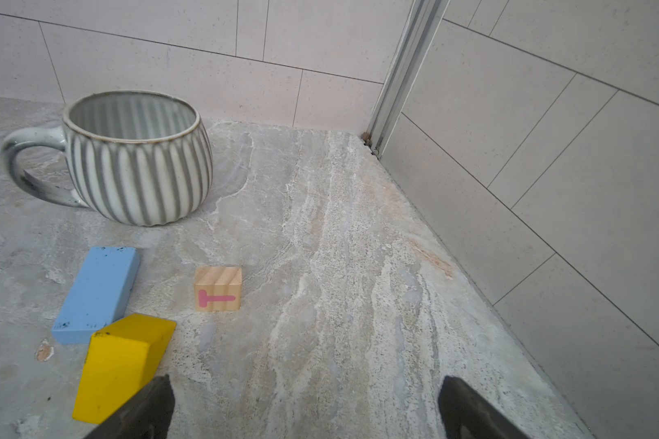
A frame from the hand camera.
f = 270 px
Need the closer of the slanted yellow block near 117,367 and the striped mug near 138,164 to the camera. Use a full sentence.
Of the slanted yellow block near 117,367 and the striped mug near 138,164, the shallower in depth is the slanted yellow block.
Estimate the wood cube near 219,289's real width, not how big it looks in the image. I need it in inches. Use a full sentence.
In reality, the wood cube near 219,289 is 1.2 in wide.
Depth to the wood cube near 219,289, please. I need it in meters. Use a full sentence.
From the viewpoint of this photo, the wood cube near 219,289 is 0.180 m away.
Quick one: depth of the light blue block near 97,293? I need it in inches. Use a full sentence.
Seen from the camera, the light blue block near 97,293 lies at a depth of 6.7 in.
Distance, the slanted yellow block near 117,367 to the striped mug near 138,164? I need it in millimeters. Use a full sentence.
Taking depth into account, the slanted yellow block near 117,367 and the striped mug near 138,164 are 116 mm apart.
